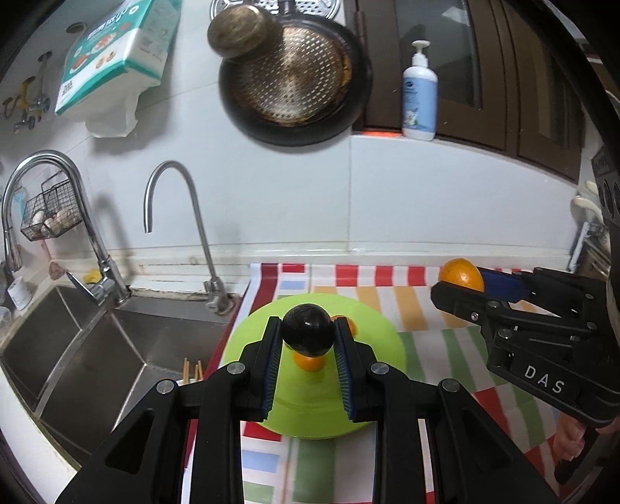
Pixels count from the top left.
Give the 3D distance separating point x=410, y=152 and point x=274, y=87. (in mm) Roughly 232 millimeters in a straight line.
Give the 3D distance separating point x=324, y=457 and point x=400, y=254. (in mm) Roughly 354 millimeters in a straight line.
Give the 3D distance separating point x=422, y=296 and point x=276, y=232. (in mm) Roughly 285 millimeters in a straight line.
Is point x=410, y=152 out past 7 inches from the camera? Yes
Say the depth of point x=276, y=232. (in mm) The camera is 426 millimeters from point x=276, y=232.
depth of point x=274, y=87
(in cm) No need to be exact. 26 centimeters or so.
